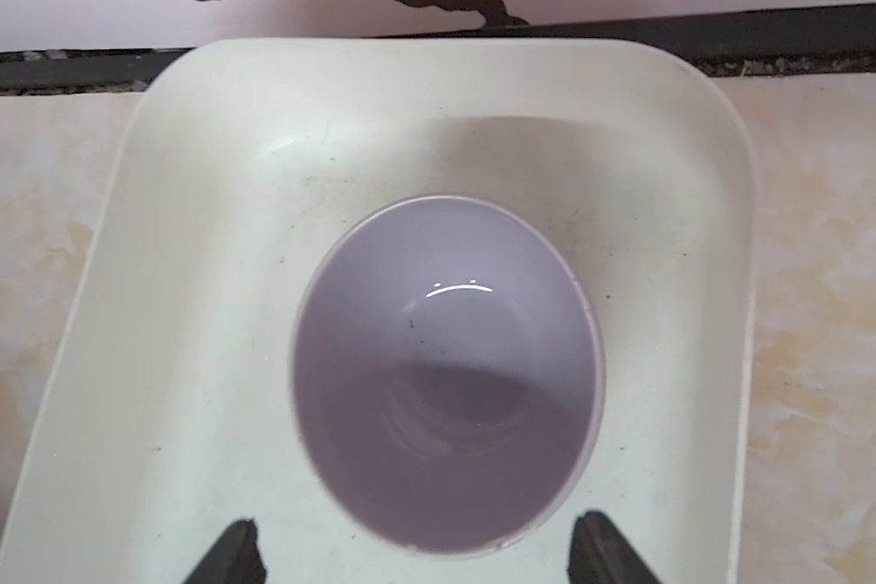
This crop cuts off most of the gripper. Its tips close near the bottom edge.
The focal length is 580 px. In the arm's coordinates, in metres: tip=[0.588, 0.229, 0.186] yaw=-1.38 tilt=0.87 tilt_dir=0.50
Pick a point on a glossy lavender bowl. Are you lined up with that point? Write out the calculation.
Glossy lavender bowl: pixel (447, 336)
Where the gripper would land if it went straight down: (522, 498)
Error right in the image ≈ -0.035 m
Error up in the image ≈ 0.055 m
Image right, in the arm's axes = (cos(yaw), sin(yaw)) = (cos(-1.38), sin(-1.38)) = (0.190, -0.982)
Image up, in the arm's axes = (-sin(yaw), cos(yaw)) = (0.982, 0.190)
Move = error right × image right + error up × image up = -0.035 × (0.190, -0.982) + 0.055 × (0.982, 0.190) = (0.047, 0.045) m
Target = tip + move = (0.588, 0.229) + (0.047, 0.045) = (0.635, 0.274) m
Length of the move = √(0.047² + 0.045²) = 0.065 m
Lined up (within 0.02 m)? 0.065 ≥ 0.02, so no
